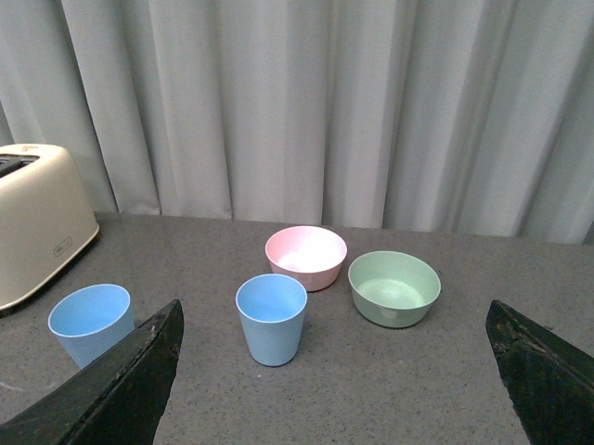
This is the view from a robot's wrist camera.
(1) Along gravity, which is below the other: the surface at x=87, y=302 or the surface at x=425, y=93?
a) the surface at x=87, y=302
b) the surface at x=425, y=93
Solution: a)
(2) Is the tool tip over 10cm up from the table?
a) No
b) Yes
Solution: b)
